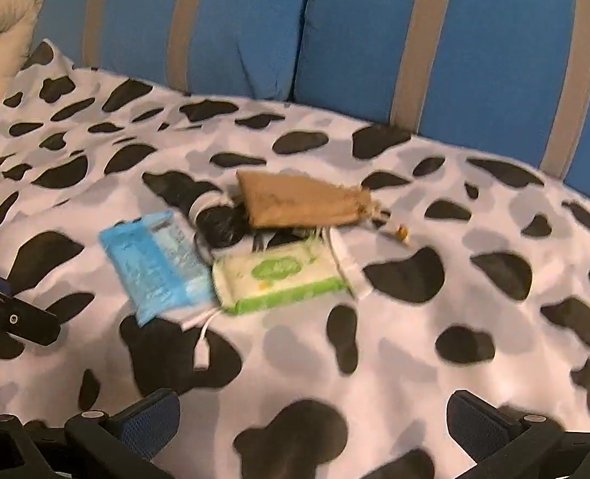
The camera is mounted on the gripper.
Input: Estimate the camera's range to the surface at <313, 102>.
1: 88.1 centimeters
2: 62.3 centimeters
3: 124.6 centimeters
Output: 2: 62.3 centimeters
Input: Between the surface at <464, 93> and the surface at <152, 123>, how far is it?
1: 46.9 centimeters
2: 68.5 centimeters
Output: 1: 46.9 centimeters
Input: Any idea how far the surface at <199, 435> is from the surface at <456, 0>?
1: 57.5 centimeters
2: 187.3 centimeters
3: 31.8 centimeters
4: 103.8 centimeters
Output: 1: 57.5 centimeters
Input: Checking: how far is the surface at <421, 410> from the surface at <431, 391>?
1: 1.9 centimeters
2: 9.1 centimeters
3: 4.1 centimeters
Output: 1: 1.9 centimeters
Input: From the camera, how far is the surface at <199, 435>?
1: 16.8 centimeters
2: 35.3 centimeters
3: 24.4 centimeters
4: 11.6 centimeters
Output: 3: 24.4 centimeters
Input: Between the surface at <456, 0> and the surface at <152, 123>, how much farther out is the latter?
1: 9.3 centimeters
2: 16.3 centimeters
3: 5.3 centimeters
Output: 2: 16.3 centimeters
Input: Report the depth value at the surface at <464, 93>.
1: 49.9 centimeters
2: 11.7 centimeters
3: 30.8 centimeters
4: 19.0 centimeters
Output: 1: 49.9 centimeters
